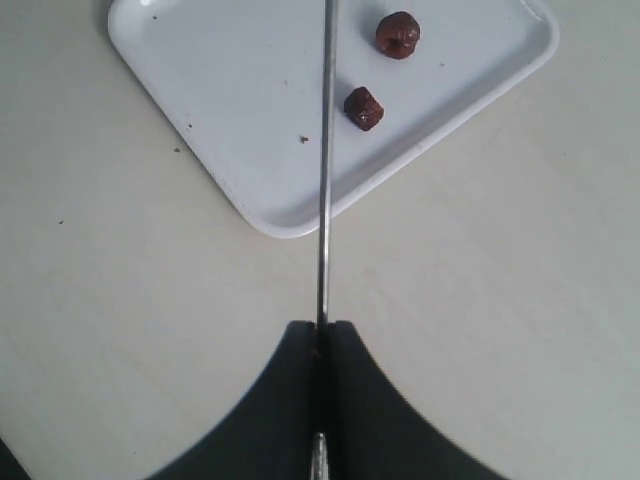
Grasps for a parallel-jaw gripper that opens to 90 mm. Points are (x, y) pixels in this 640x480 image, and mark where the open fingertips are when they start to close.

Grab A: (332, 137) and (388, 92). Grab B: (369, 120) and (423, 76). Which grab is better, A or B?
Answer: A

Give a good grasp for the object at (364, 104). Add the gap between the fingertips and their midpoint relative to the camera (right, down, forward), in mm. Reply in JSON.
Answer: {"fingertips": [[339, 132], [381, 97]], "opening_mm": 39, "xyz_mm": [28, -69, 323]}

